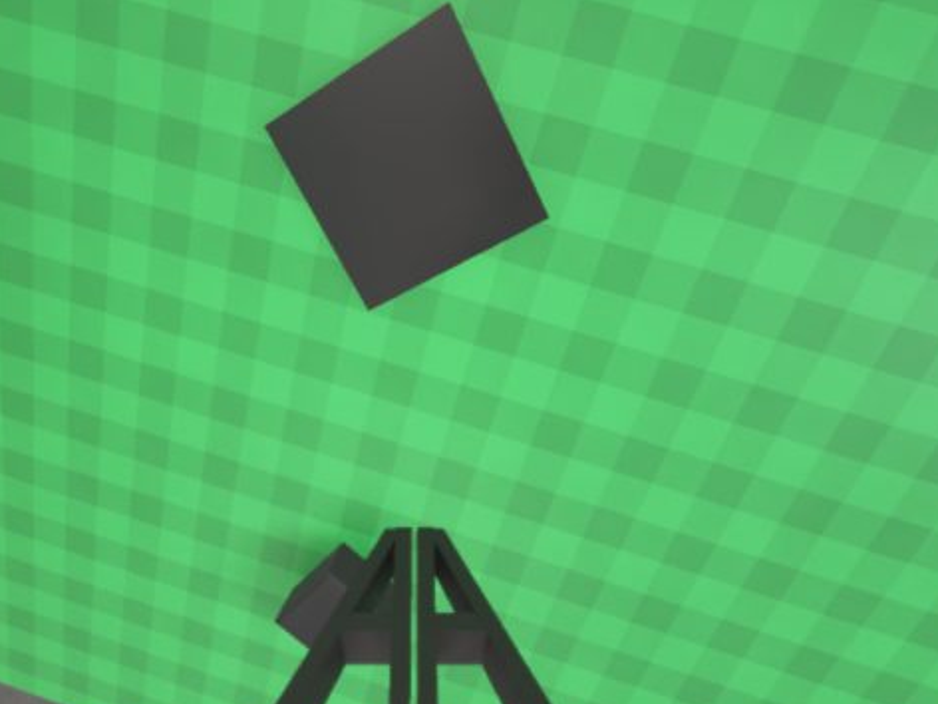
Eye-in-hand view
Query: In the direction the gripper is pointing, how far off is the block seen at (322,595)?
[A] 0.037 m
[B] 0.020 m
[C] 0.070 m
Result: C
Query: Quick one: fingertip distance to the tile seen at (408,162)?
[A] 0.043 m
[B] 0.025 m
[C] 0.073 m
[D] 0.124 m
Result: D
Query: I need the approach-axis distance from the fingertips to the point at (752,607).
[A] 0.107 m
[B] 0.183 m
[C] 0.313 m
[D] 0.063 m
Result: D
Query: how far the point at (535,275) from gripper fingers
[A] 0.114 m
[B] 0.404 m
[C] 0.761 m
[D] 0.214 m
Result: A
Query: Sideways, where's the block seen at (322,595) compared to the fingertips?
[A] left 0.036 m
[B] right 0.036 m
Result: A
